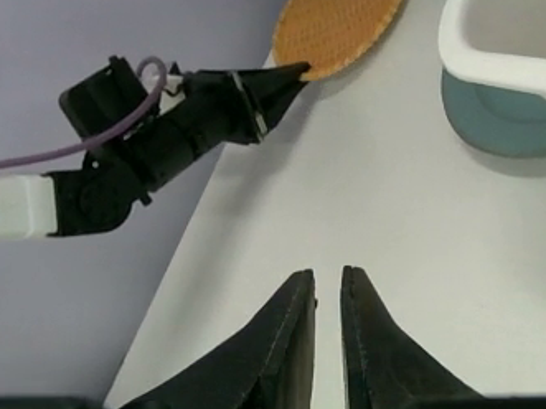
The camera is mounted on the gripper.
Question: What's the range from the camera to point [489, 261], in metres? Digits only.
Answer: 0.410

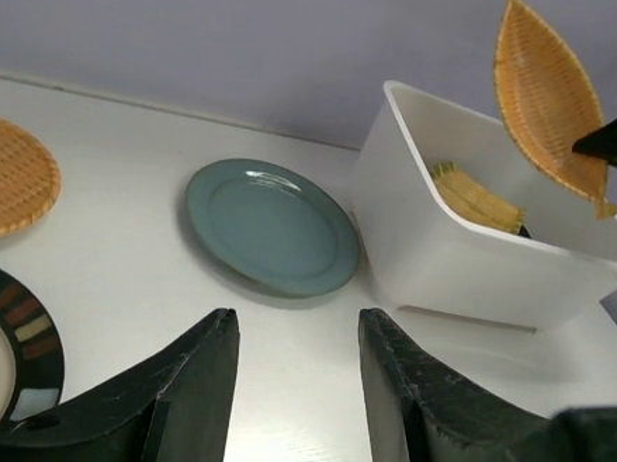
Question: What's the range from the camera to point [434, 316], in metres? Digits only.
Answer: 0.677

